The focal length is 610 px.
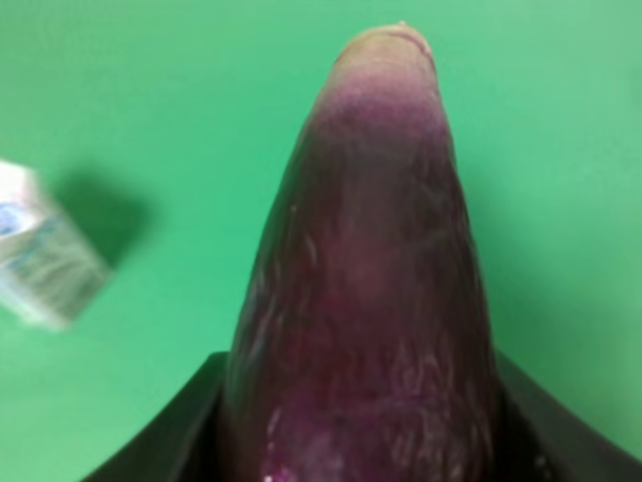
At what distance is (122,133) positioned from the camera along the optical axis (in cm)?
36.5

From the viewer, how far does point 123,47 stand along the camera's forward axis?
39.3cm

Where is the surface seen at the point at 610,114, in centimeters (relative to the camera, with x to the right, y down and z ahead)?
(17.8, -7.5, 37.7)

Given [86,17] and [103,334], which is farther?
[86,17]

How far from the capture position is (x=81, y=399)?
303 mm

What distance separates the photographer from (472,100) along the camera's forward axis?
1.252 feet

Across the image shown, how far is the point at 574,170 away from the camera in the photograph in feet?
1.182

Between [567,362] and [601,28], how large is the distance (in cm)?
23.1

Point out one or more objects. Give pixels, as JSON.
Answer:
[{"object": "eggplant", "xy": [371, 291]}]

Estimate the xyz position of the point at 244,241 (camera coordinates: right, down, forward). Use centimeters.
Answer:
(-4.2, 0.2, 33.6)

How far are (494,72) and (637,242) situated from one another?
135 mm

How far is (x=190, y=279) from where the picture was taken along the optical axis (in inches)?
12.87

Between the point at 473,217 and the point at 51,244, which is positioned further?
the point at 473,217

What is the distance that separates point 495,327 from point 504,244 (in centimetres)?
5.0

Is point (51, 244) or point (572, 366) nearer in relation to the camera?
point (51, 244)

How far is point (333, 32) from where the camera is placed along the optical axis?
1.313 feet

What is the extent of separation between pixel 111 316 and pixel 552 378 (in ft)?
0.744

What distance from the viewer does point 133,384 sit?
1.003ft
